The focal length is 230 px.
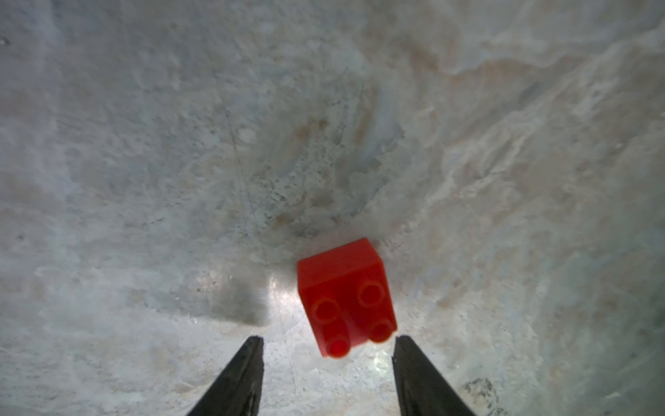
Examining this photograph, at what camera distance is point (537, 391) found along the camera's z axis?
0.146 metres

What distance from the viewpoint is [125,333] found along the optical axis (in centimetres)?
9.8

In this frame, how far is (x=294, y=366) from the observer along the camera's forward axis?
0.115 metres

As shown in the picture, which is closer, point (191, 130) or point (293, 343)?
point (191, 130)

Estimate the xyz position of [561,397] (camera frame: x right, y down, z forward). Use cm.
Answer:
(15.2, 11.3, 15.1)

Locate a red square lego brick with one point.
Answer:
(345, 298)

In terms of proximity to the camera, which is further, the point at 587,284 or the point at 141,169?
the point at 587,284

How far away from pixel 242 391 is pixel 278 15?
0.109m

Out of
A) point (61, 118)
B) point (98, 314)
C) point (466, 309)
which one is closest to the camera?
point (61, 118)

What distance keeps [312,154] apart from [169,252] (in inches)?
2.59

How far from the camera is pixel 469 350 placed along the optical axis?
0.128m

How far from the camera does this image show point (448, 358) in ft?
0.418

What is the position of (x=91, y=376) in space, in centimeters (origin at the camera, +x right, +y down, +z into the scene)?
(-10.4, 6.8, 10.2)

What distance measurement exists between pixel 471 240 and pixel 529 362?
0.307 ft

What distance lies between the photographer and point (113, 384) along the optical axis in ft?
0.344

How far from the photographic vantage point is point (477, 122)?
91 millimetres

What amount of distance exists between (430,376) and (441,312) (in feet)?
0.176

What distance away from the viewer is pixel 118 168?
8.0 cm
